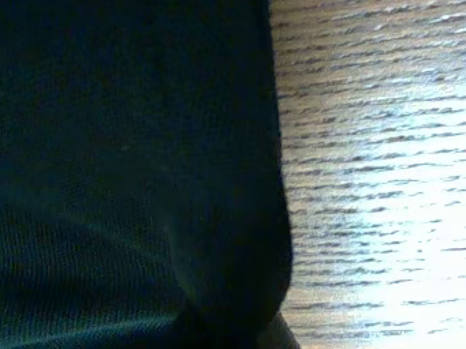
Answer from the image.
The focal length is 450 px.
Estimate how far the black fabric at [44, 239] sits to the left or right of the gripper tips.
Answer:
3.8 cm to the left
